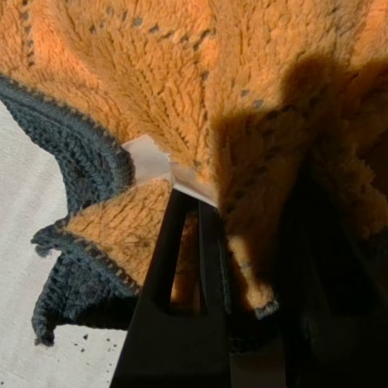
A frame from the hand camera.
I'd like the distance from the camera to the cloth at pixel column 209, row 63. (in centimeters) Just the number.
10.9
Can you tell how far the spot at pixel column 186, row 4 is from the camera, in centimeters? Just the number.
11.0
Which one's nearer, the spot at pixel column 75, row 16 or the spot at pixel column 27, row 283?
spot at pixel column 75, row 16
How much is the distance from the cloth at pixel column 209, row 63 to the spot at pixel column 27, row 283, in centimeters? Just the number.
9.6
How far is the spot at pixel column 361, row 152 from where the picture was taken, in centimeters? Just the number.
11.4
What's the 3D distance the spot at pixel column 361, row 152 to the spot at pixel column 75, row 16, in centimeters? Just the number.
7.7
Depth reading at the spot at pixel column 57, row 103, in centimeters? Just the number.
12.2
